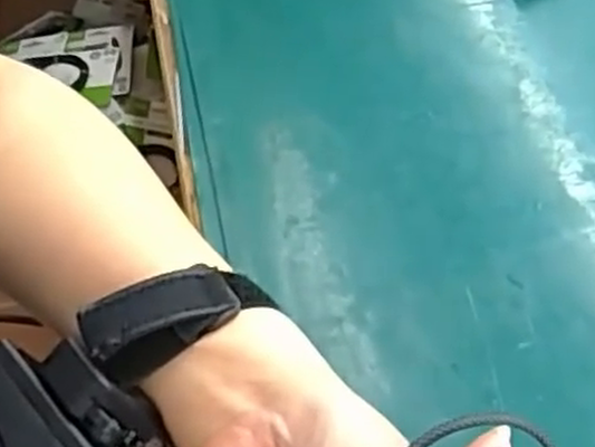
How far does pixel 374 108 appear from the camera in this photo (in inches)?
19.07

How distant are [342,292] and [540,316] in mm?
101

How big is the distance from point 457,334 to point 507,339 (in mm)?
25

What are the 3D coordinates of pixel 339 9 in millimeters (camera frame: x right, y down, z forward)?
(28, -143, 532)

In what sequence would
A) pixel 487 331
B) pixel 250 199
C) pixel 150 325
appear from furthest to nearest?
1. pixel 250 199
2. pixel 487 331
3. pixel 150 325

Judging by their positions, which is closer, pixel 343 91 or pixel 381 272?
pixel 381 272

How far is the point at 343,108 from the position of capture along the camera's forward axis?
19.20 inches

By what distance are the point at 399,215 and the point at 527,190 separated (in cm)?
7.3

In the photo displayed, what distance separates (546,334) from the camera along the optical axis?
40.0 centimetres

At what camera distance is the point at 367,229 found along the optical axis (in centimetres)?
44.2

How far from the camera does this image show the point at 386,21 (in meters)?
0.52

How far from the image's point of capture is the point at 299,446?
0.900 feet

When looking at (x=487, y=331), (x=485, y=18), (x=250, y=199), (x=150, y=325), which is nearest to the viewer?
(x=150, y=325)

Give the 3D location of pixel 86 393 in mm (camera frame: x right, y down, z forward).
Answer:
(-67, 54, 283)

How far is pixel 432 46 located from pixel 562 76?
0.08 meters

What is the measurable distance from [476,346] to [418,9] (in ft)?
0.79

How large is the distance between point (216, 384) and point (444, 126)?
0.24 meters

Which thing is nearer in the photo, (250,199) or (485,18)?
(250,199)

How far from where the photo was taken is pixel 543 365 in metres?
0.39

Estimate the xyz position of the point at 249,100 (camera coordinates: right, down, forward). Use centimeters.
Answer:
(-2.9, -7.6, 50.0)

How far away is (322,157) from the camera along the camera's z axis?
0.47m

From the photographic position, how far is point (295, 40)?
52.1cm

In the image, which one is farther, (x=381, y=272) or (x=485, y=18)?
(x=485, y=18)
